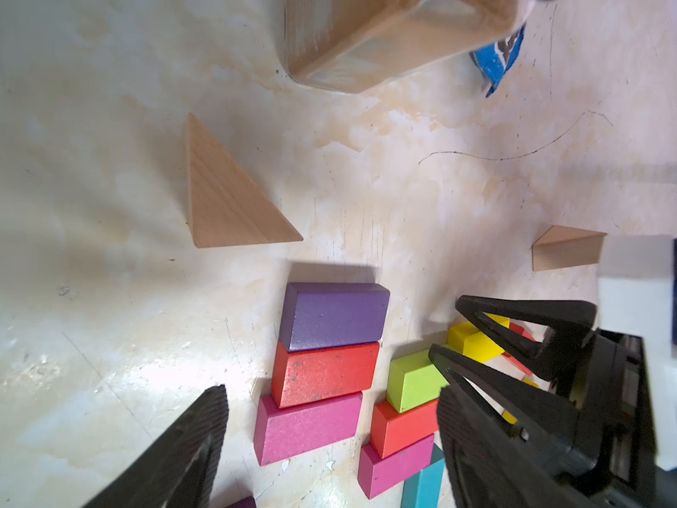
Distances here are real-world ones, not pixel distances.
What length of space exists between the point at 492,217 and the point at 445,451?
185 millimetres

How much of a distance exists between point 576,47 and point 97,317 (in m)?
0.38

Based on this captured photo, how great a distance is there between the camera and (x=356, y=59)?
99 millimetres

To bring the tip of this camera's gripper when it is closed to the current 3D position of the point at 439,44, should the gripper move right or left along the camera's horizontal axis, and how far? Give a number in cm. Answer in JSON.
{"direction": "right", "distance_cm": 3.5}

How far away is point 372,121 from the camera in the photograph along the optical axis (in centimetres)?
15.4

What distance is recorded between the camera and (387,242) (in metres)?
0.18

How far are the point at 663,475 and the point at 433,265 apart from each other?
0.440 ft

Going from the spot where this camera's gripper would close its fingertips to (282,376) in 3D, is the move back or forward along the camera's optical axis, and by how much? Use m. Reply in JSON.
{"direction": "forward", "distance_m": 0.051}

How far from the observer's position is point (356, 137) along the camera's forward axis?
151 millimetres

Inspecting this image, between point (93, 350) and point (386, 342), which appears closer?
point (93, 350)

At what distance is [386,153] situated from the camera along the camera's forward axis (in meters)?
0.16

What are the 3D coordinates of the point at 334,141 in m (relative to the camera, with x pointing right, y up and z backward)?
(-0.002, 0.055, -0.145)

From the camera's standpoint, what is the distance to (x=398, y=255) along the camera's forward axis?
187 mm

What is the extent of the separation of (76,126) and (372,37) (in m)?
0.10

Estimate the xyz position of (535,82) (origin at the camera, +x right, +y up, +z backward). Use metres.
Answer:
(0.153, 0.125, -0.222)

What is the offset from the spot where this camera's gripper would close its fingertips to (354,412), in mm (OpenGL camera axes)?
(13, -43, -79)

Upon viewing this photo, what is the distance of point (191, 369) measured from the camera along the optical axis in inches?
5.24

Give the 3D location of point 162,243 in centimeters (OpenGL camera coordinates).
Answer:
(-7.3, 0.4, -11.5)

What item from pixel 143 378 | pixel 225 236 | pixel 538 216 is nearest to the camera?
pixel 225 236

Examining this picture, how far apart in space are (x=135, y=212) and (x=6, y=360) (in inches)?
2.55

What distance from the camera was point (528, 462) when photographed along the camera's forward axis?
0.221 ft

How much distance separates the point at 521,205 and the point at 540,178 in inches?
1.29

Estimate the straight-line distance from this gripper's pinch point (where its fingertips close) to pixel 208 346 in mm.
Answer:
70

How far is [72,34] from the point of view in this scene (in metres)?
0.09

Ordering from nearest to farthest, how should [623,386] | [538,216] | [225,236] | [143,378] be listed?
[225,236]
[143,378]
[623,386]
[538,216]

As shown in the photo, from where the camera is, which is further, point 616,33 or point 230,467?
point 616,33

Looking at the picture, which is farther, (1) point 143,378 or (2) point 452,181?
(2) point 452,181
